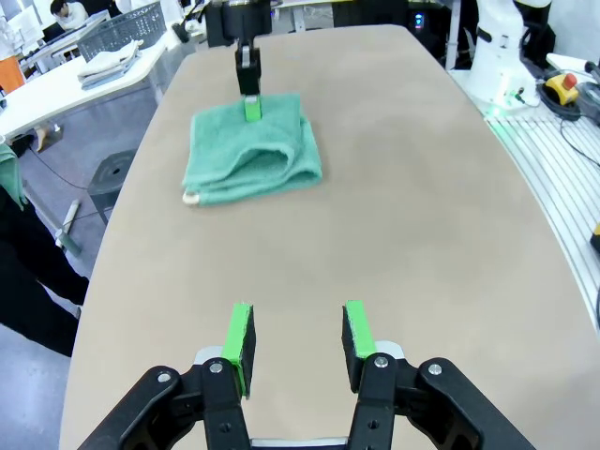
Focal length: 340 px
If you measured straight from the surface at [447, 224] to the surface at [247, 50] with a ruler, what would you get? No need to be exact. 13 inches
Is the surface at [95, 389] more distant from the camera than 8.6 inches? True or false? true
In terms of depth, which comes first from the camera: the surface at [178, 382] or the surface at [447, 224]? the surface at [178, 382]
Find the distance between the surface at [247, 50] and the camera. No need to be exact. 16 inches
Say how far the surface at [464, 323] is from the surface at [95, 389]. No need to be exact. 15 inches
Which is further into the scene, the surface at [464, 323] or the surface at [248, 225]? the surface at [248, 225]
